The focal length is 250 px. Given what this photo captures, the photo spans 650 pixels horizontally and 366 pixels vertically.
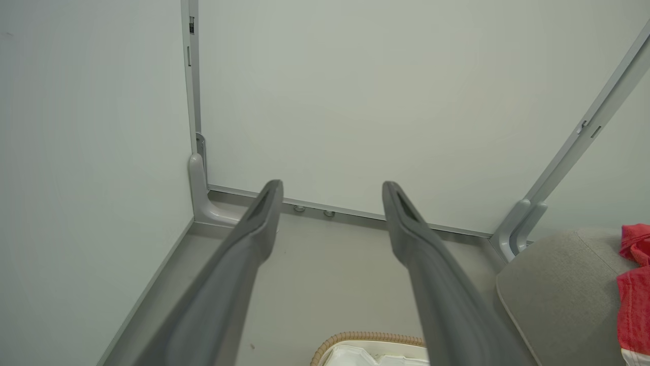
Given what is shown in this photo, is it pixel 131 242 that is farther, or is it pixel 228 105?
pixel 228 105

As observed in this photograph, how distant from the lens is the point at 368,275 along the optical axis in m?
0.68

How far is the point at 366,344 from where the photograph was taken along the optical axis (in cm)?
39.9

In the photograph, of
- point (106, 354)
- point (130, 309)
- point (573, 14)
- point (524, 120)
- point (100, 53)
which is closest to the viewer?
point (100, 53)

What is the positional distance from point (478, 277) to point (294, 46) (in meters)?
0.83

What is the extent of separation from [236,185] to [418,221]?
0.70 m

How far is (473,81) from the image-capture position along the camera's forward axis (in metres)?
0.57

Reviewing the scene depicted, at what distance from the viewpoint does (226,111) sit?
0.60 metres

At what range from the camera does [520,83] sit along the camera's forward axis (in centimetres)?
56.9

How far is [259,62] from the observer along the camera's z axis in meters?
0.55

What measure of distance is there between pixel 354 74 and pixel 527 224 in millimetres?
750

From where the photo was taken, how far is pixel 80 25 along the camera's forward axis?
227mm

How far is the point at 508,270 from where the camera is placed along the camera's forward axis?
574mm

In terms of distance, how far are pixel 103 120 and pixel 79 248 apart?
0.16m

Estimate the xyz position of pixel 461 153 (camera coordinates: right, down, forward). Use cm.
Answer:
(37.3, -5.9, 66.7)

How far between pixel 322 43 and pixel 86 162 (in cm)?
45.7

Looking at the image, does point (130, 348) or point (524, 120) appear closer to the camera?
point (130, 348)

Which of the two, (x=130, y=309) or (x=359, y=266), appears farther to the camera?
(x=359, y=266)

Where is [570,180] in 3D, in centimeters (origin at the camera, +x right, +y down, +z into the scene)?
(74.0, 1.8, 71.2)

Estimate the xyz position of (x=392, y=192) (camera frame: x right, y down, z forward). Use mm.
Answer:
(27, 7, 98)

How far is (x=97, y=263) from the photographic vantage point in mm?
314

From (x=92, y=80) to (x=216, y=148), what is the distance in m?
0.41

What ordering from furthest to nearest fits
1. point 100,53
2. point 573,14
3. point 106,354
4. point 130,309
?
point 573,14
point 130,309
point 106,354
point 100,53
